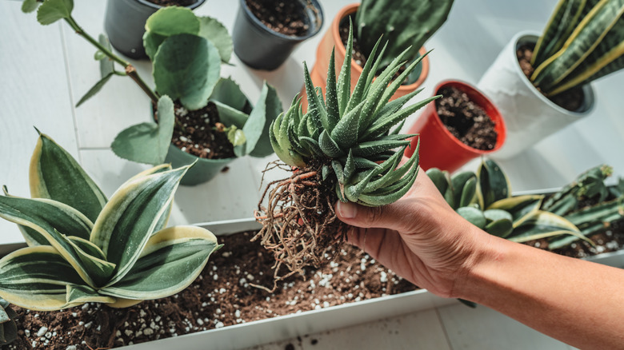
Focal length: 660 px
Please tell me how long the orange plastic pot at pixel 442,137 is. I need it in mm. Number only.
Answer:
98
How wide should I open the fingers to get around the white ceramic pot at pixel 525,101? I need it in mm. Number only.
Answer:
102
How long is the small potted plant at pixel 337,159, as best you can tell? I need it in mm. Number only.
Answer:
171
